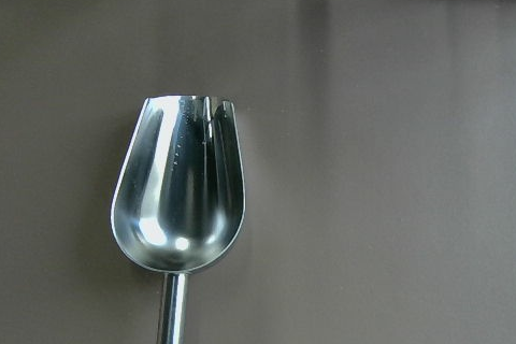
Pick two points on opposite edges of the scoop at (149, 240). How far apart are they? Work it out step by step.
Actual size ≈ 7.6 cm
Edge pixels: (112, 229), (214, 261)
Size in the image = √((214 - 112)² + (261 - 229)²) = 107 px
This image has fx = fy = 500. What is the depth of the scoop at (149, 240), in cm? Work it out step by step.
Distance from the camera = focal length × actual size / size in the image = 500 × 7.6 / 107 = 35.5 cm
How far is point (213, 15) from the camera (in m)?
0.405
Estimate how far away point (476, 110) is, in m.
0.398
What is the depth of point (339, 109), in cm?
40.0
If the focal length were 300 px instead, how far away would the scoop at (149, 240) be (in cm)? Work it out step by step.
Distance from the camera = focal length × actual size / size in the image = 300 × 7.6 / 107 = 21.3 cm
